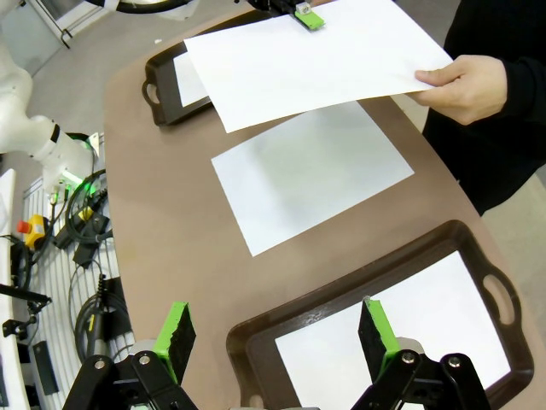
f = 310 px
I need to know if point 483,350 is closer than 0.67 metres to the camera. Yes.
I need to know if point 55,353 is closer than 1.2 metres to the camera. Yes.
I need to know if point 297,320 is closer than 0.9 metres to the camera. Yes.
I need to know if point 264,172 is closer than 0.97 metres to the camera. Yes.
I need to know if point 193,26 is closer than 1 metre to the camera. No.
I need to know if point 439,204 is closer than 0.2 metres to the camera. No.
